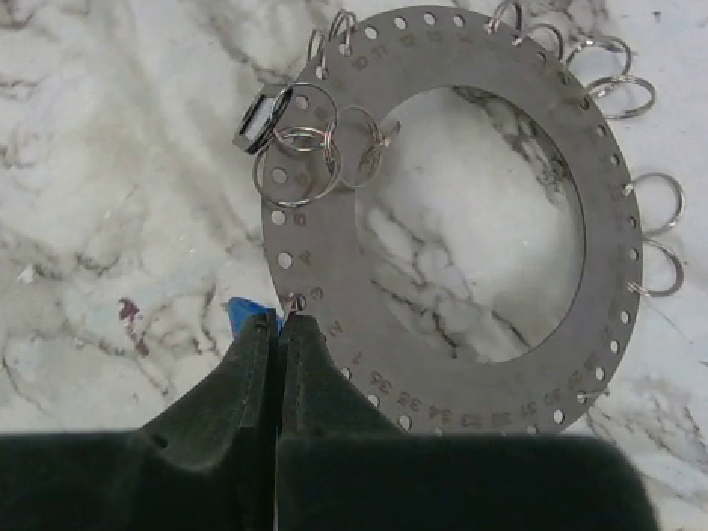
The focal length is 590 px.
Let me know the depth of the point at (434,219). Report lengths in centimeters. 22.4
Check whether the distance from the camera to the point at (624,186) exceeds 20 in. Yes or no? no
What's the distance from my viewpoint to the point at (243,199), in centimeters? 22.7
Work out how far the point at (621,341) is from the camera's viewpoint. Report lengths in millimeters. 208
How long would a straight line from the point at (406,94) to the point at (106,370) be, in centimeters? 16.3
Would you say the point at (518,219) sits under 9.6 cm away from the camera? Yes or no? no
